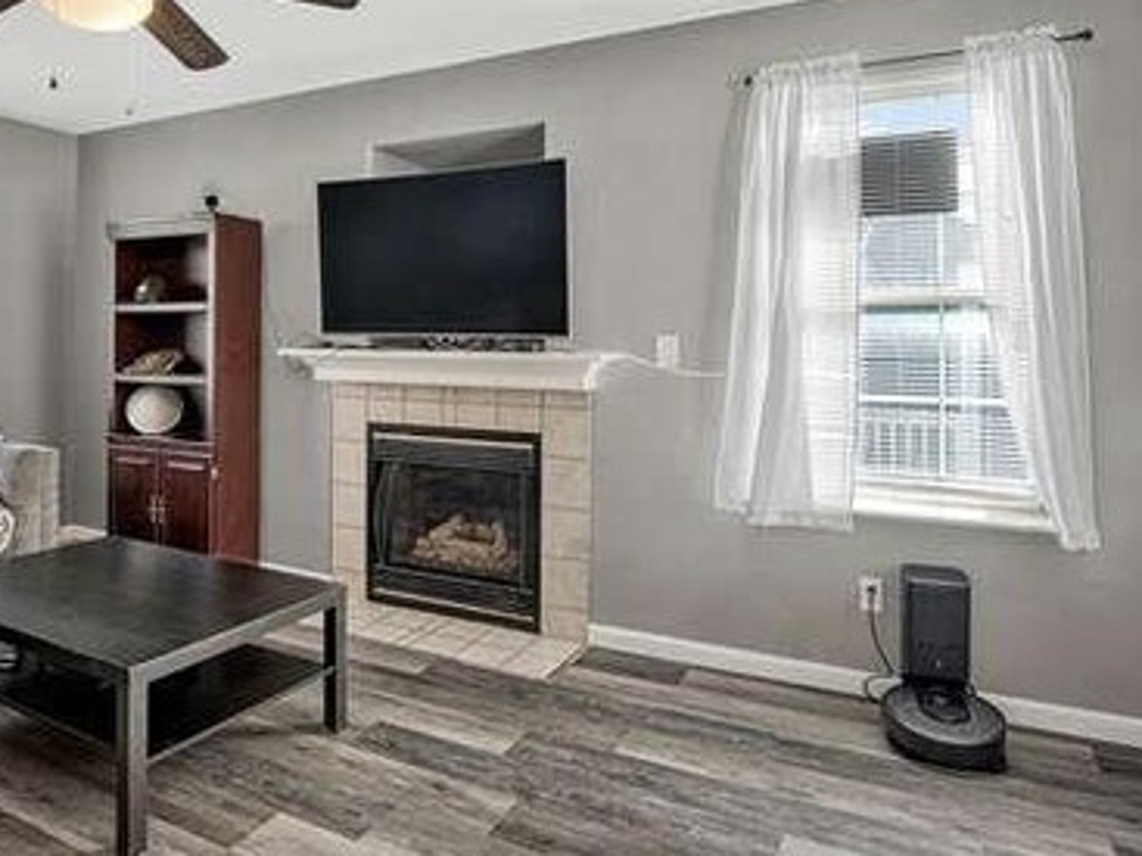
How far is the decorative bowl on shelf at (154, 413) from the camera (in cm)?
419.1
